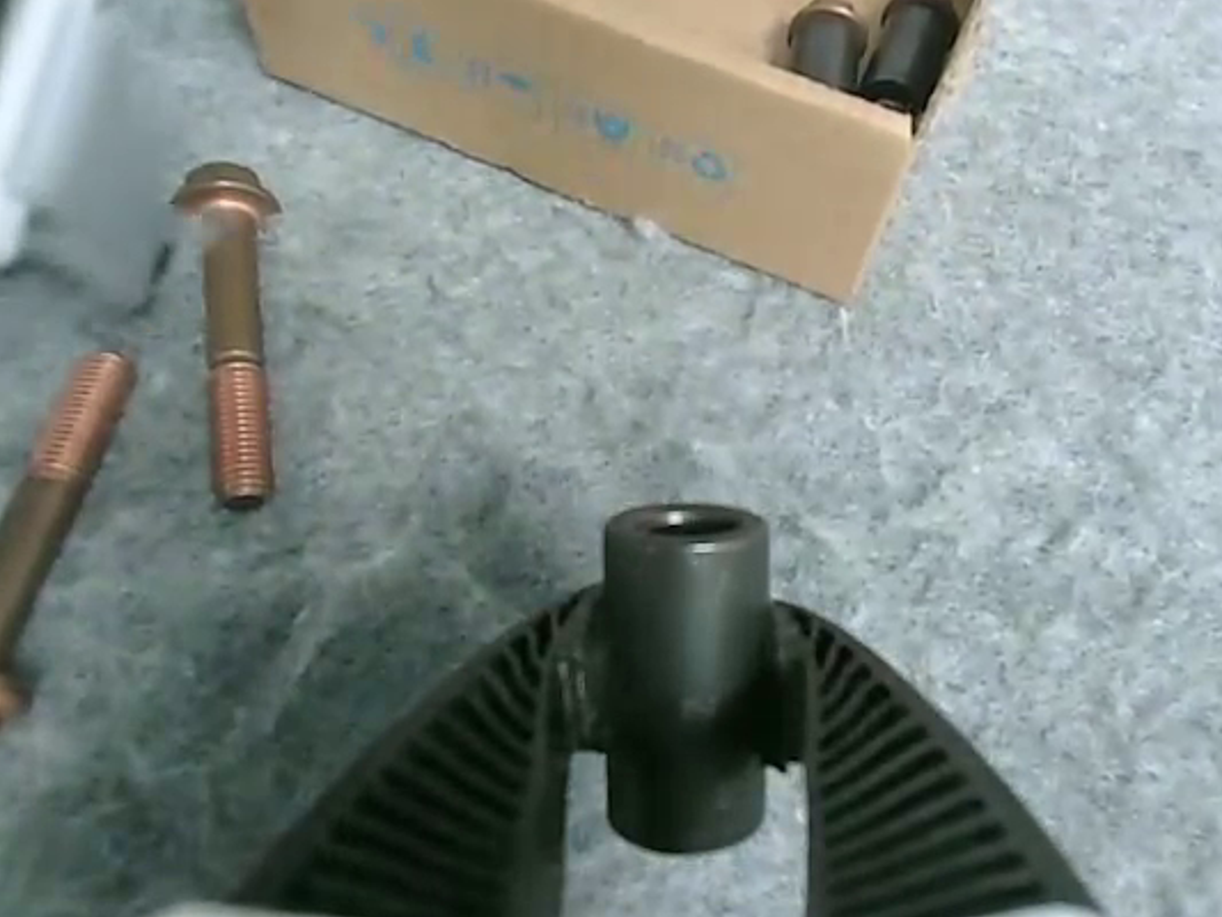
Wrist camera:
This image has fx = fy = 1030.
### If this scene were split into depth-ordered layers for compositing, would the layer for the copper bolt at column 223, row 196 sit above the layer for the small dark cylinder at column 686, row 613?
no

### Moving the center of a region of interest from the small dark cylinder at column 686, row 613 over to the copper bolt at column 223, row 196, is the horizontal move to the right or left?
left

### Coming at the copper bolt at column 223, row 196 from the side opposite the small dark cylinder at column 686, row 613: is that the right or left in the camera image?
left

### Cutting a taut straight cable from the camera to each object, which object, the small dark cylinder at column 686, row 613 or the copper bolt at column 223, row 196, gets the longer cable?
the copper bolt

